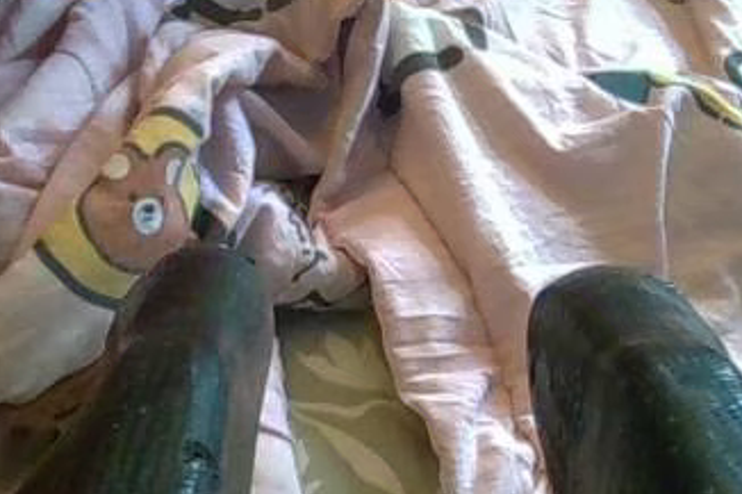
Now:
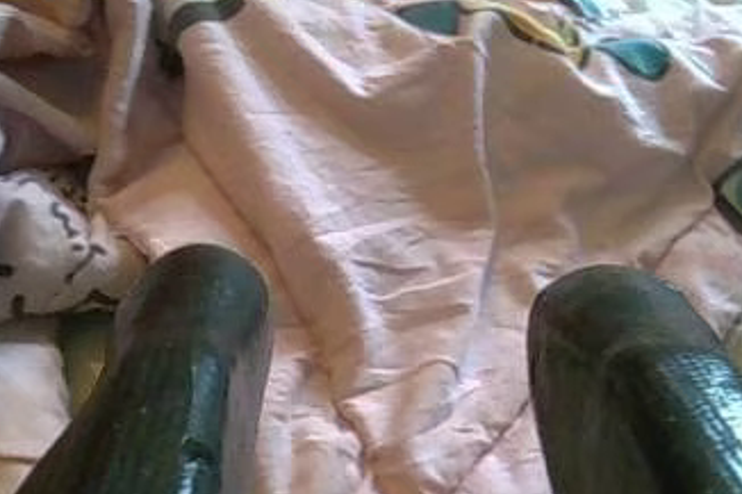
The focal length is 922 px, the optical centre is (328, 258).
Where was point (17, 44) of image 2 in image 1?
[273, 72]
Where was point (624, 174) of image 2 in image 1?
out of view
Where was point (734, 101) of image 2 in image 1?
out of view
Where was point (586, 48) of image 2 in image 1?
out of view
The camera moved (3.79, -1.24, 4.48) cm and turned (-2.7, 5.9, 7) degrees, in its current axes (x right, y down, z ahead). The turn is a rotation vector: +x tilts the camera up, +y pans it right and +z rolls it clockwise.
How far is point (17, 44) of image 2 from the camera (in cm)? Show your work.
In image 1: (273, 72)
Lens distortion: small
Without the rotation = (273, 72) rotated by (2.7, -5.9, -7) degrees = (150, 38)
Shift in x = 150 - 17 = 133 px
Pixels from centre = 150 - 328 = -178 px
Depth = (focal length * move right - pixels from centre * move ahead) / shift = (922 * 3.79 - (-178) * 4.48) / 133 = (3494.38 - (-797.44)) / 133 = 4291.82 / 133 = 32.3 cm
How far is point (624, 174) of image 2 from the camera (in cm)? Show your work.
In image 1: out of view, so can't triangulate
Estimated depth ~ 37.9 cm
